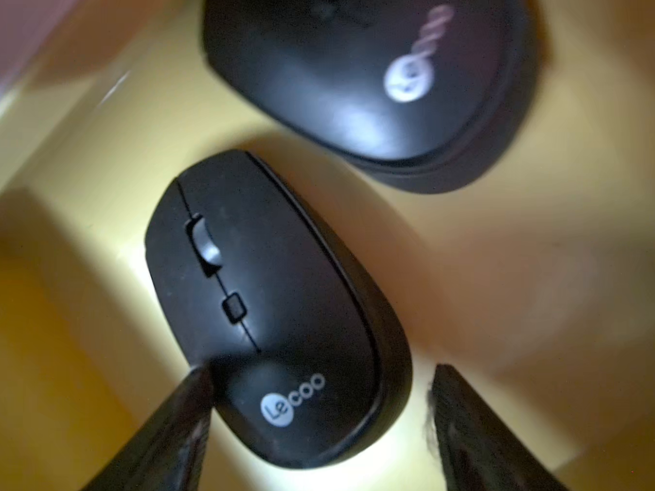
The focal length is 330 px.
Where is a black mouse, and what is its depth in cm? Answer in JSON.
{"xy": [280, 314], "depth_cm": 9.0}
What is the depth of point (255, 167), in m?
0.10
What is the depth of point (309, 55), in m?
0.08
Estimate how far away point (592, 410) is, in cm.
10.3
